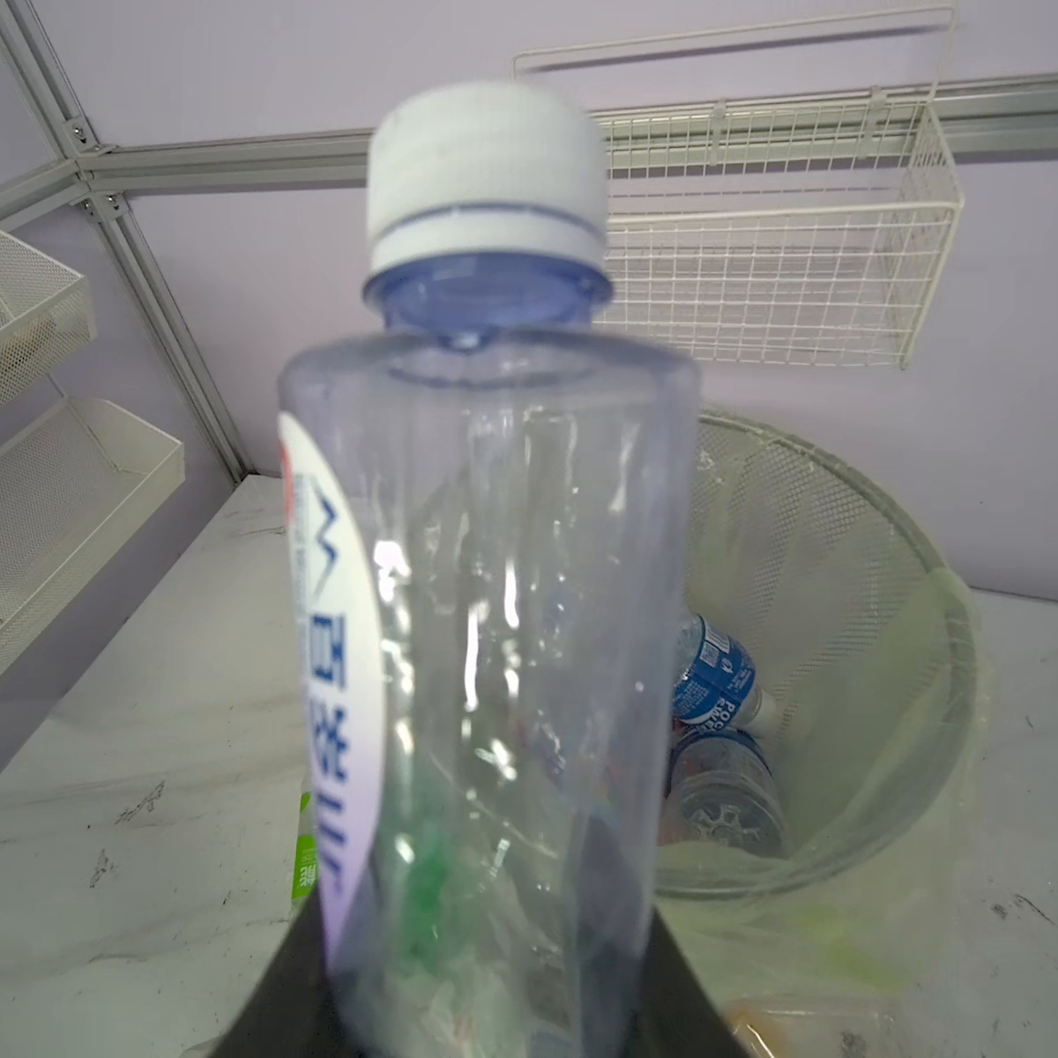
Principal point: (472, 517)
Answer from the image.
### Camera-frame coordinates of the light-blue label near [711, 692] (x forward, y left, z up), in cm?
(39.7, -16.1, -11.3)

